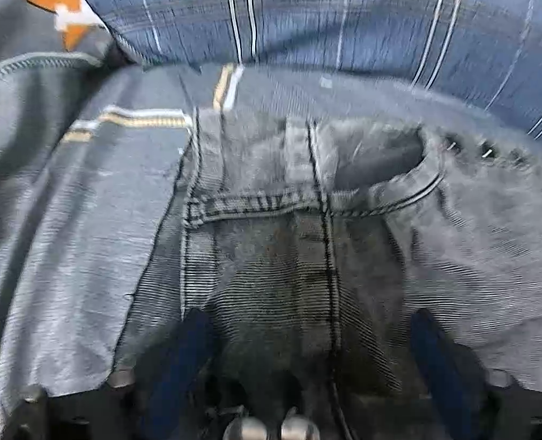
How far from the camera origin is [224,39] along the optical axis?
24.5cm

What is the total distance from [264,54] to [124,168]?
0.15 metres

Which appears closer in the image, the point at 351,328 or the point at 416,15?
the point at 351,328

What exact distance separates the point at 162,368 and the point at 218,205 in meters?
0.11

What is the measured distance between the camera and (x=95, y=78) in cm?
23.3

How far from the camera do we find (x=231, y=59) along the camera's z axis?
26.1 cm

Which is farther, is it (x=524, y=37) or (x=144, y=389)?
(x=524, y=37)

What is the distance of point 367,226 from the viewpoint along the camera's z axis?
0.567ft

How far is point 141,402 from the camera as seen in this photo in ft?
0.23

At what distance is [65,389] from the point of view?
0.13m

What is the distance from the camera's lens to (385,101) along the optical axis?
0.23m

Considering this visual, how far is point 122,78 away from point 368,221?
0.23 meters

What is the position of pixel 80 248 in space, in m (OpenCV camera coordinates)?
(-0.110, 0.016, 0.165)

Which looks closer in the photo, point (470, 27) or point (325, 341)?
point (325, 341)

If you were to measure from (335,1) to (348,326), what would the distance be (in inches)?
8.95

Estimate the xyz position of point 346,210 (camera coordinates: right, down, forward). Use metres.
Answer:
(0.041, -0.005, 0.175)

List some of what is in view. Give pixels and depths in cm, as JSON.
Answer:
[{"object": "grey patterned bedsheet", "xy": [39, 234], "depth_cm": 16.3}]

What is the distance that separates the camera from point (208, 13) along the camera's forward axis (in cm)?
22.6
